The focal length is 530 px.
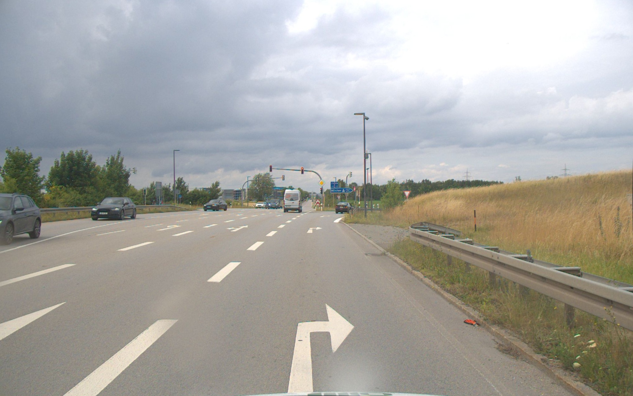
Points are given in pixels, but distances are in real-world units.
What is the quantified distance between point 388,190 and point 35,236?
3177cm

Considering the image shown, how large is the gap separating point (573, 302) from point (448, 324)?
188 cm

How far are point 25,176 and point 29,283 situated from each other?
3424 cm

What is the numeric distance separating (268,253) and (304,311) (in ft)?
26.5

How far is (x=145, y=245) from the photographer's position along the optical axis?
18152 millimetres

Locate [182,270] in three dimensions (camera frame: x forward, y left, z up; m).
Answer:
(11.79, 3.08, -1.59)

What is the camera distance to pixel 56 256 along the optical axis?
14.4 meters

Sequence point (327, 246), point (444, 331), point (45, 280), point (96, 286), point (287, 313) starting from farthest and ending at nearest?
point (327, 246) → point (45, 280) → point (96, 286) → point (287, 313) → point (444, 331)

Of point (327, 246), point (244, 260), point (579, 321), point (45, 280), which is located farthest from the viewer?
point (327, 246)

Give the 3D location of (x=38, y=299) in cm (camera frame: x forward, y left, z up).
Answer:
(828, 441, -155)

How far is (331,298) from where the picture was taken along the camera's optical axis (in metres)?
8.55

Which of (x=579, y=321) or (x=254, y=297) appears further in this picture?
(x=254, y=297)

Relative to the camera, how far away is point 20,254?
14.7 m

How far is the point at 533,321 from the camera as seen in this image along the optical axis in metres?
6.39

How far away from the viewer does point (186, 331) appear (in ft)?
20.5

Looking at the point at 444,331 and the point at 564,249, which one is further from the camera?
the point at 564,249

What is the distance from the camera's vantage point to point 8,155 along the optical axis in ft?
131

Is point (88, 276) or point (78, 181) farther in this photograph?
point (78, 181)

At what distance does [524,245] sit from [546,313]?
8.06 meters

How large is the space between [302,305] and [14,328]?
375 centimetres

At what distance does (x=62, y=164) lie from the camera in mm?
49887

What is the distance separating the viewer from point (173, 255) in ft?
47.9

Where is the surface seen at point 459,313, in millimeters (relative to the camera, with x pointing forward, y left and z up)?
(7496, -1944, -1584)
